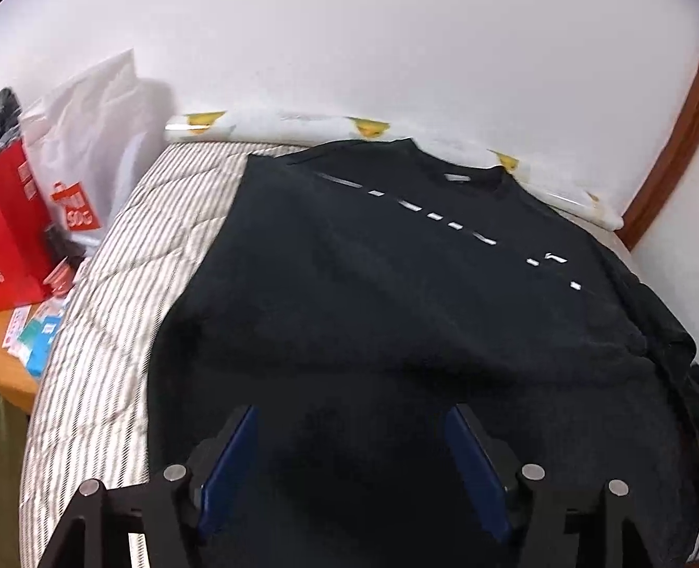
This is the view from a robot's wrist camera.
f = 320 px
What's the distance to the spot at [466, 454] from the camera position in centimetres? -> 8.4 cm
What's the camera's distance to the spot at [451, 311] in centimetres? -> 23.2 cm
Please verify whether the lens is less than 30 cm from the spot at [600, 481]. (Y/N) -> Y
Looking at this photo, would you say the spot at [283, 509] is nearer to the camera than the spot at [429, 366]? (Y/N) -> Y
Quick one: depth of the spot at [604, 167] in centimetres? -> 47.6 cm
